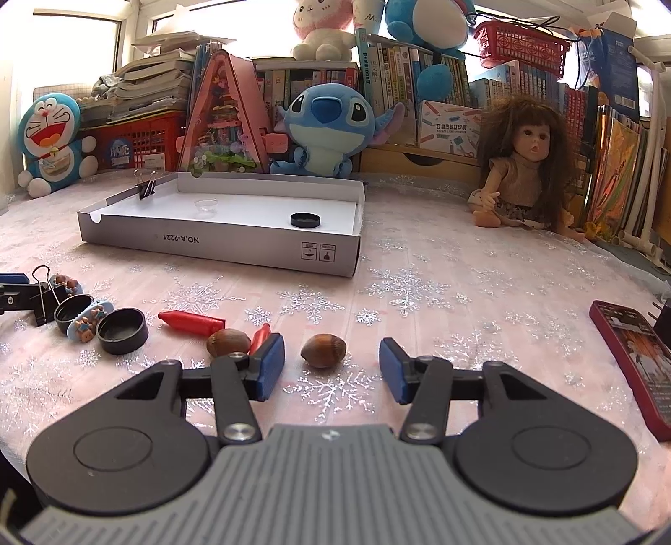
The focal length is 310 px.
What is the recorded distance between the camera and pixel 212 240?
24.3 cm

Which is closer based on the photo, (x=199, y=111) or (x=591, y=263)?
(x=591, y=263)

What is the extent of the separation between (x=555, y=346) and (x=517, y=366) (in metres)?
0.048

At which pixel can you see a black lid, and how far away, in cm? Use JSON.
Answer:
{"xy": [306, 219], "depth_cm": 34.6}

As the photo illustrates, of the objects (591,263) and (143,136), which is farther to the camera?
(143,136)

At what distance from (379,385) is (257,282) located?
0.123 m

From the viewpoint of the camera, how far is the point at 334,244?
0.770 ft

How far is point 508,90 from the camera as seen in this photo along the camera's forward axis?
0.463 m

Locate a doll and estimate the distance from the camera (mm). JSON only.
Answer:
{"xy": [526, 167], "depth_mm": 416}

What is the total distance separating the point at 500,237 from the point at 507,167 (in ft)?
0.491

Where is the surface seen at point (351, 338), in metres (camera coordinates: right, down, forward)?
(0.012, 0.043, 0.182)

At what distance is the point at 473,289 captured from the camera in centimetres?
24.4

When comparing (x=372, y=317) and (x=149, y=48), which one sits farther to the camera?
(x=149, y=48)

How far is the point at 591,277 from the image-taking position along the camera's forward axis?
28.0 centimetres

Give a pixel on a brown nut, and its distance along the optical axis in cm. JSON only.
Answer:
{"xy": [323, 349], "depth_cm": 15.5}

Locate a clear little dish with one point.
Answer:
(206, 205)

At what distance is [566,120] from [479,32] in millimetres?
267

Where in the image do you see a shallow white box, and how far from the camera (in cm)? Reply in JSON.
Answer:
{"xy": [235, 242], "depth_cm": 24.2}

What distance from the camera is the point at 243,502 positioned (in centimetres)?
3.7

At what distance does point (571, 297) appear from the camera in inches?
9.45

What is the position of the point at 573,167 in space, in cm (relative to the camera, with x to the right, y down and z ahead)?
(40.0, -16.4, 38.4)

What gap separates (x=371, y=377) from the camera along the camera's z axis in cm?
15.5
